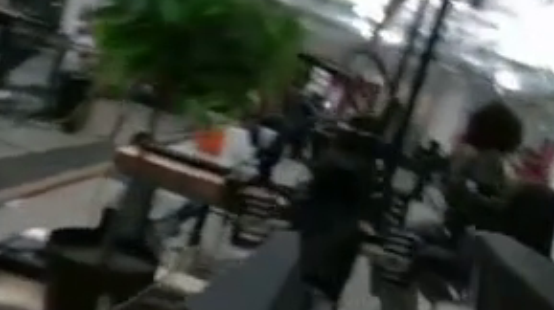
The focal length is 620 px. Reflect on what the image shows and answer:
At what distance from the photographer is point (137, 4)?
56.8 centimetres

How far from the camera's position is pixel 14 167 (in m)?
4.31

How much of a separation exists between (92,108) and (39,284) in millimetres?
5037

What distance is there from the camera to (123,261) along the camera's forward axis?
691 millimetres

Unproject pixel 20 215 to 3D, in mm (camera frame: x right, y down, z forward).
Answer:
(-1375, 327, 3508)

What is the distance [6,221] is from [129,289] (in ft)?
9.72

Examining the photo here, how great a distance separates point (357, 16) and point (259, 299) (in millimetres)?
4705

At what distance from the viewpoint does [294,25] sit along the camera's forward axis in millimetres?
630

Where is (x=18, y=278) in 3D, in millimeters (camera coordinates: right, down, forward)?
(-305, 148, 773)

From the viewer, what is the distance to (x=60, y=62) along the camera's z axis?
5306mm

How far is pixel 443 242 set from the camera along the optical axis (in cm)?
62.8

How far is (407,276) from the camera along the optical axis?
60.9 cm

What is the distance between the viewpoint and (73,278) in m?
0.64

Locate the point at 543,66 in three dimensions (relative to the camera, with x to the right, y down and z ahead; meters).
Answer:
(2.093, -0.699, 4.674)

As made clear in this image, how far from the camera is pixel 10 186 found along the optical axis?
154.50 inches
